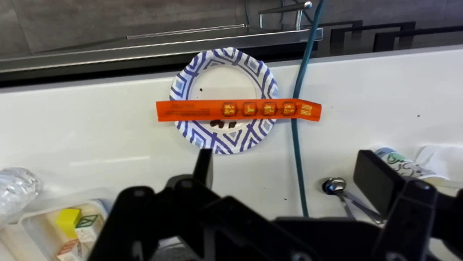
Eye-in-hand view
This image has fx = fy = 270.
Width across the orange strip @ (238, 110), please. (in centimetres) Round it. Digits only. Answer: 3
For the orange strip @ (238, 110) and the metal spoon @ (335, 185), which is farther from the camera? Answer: metal spoon
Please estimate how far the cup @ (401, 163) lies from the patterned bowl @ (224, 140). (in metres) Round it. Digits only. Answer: 0.26
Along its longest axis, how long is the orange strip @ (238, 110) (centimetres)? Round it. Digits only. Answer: 23
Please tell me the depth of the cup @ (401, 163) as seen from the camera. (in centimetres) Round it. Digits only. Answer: 38
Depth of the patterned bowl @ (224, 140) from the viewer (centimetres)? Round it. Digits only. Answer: 40
